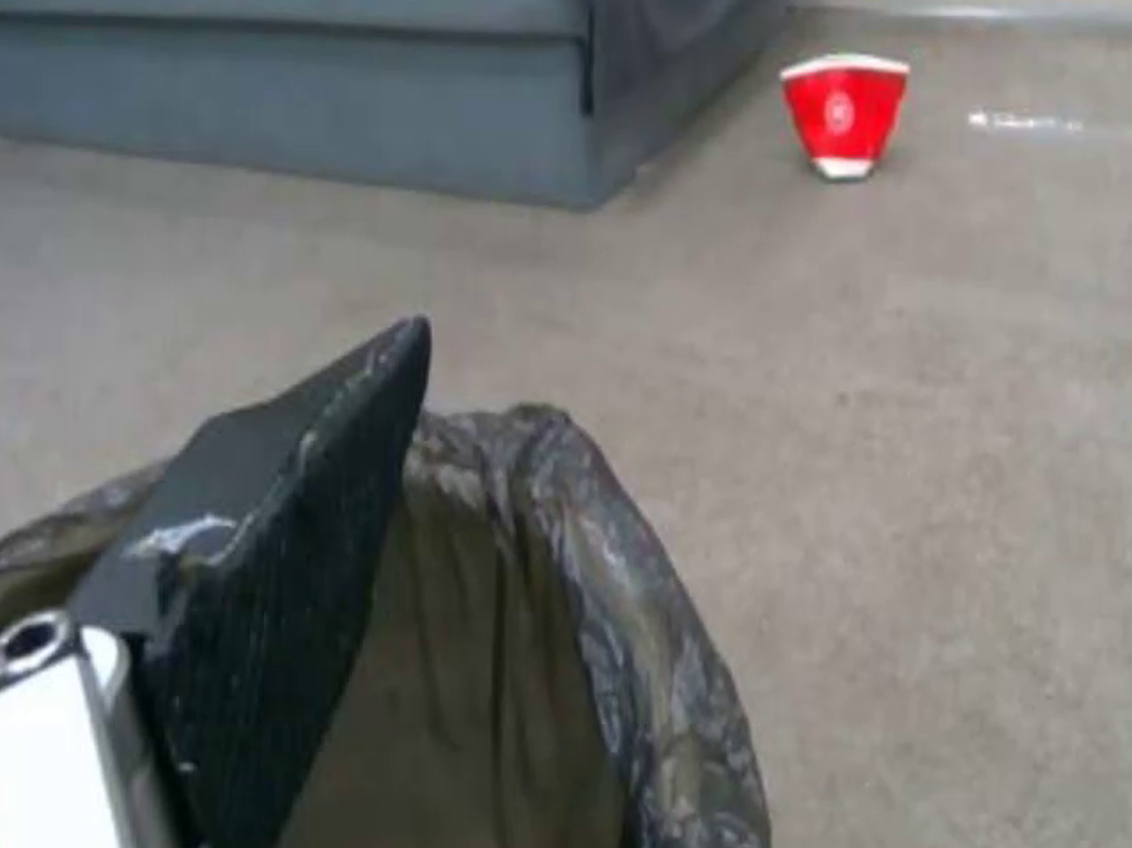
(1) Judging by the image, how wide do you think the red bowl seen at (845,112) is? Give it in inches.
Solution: 5.0 inches
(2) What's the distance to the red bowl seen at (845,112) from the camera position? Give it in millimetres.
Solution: 1038 millimetres
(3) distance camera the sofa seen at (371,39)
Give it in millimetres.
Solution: 1084 millimetres
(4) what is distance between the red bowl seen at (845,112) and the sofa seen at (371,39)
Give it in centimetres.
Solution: 59.2 centimetres
